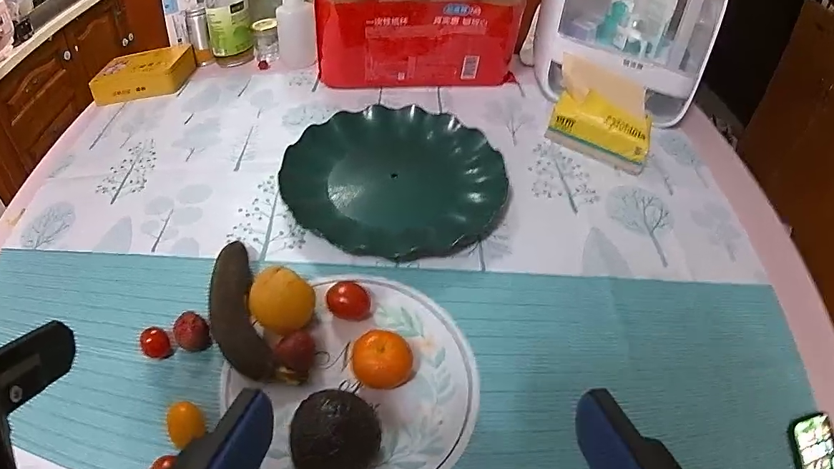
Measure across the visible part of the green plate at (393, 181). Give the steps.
Actual size ≈ 24.1 cm
Edges: (277, 179), (510, 188)
Apparent size = √((510 − 277)² + (188 − 179)²) = 233 px
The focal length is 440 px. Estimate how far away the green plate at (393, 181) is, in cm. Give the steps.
Distance = focal length × actual size / apparent size = 440 × 24.1 / 233 = 45.5 cm
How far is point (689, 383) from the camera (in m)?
0.340
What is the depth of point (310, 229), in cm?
38.8
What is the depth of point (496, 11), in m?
0.508
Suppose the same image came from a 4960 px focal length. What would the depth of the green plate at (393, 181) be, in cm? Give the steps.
Distance = focal length × actual size / apparent size = 4960 × 24.1 / 233 = 513.0 cm
